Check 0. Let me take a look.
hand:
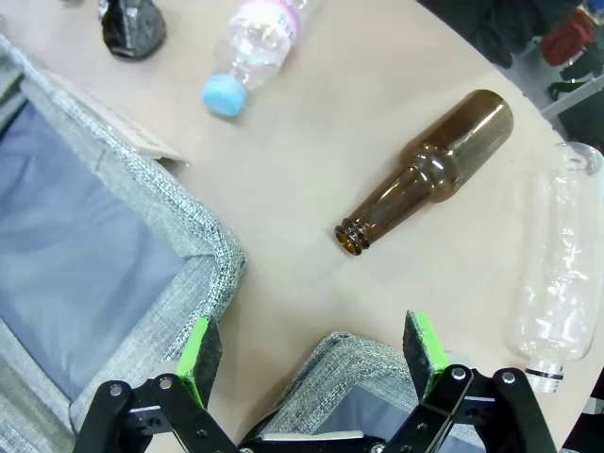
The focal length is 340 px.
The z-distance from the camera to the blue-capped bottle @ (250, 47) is 228mm.
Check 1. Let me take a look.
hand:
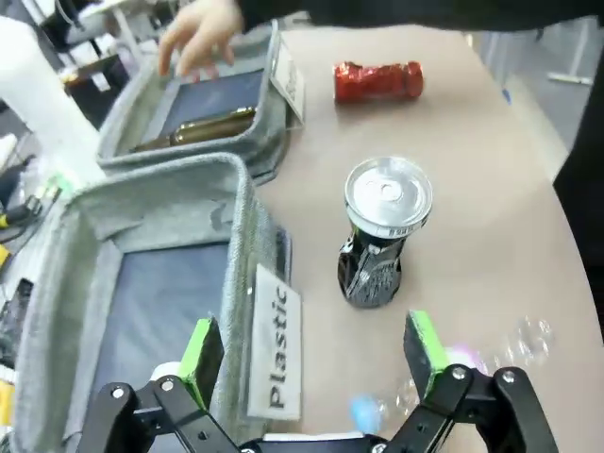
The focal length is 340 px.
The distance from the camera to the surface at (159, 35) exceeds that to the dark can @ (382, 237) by 1613mm.
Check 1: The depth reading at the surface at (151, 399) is 89mm.
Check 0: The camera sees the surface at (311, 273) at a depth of 255mm.
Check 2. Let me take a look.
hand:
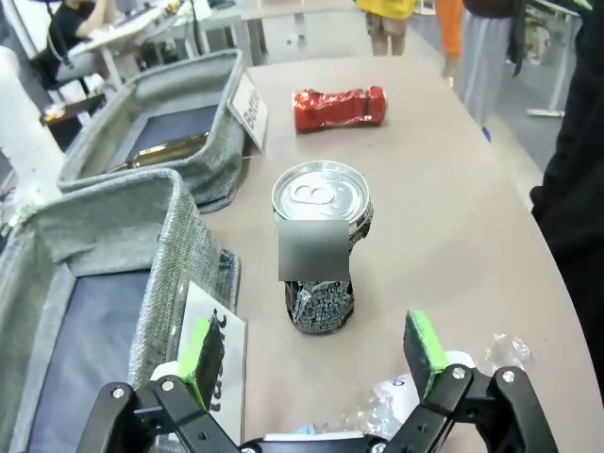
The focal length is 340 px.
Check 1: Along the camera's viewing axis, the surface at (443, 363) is 99mm out.
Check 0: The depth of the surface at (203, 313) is 153mm.
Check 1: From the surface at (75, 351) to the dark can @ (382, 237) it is 318mm.
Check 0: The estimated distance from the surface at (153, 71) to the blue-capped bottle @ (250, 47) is 95mm.
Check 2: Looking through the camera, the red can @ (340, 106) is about 429mm away.
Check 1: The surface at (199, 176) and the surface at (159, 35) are 2113mm apart.
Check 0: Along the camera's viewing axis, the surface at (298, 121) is 268mm out.
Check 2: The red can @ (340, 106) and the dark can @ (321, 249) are 304mm apart.
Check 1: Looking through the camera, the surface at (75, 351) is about 286mm away.
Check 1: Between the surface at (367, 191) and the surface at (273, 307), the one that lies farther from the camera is the surface at (273, 307).
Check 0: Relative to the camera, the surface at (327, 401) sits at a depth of 233mm.
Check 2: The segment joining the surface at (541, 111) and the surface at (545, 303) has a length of 2801mm.
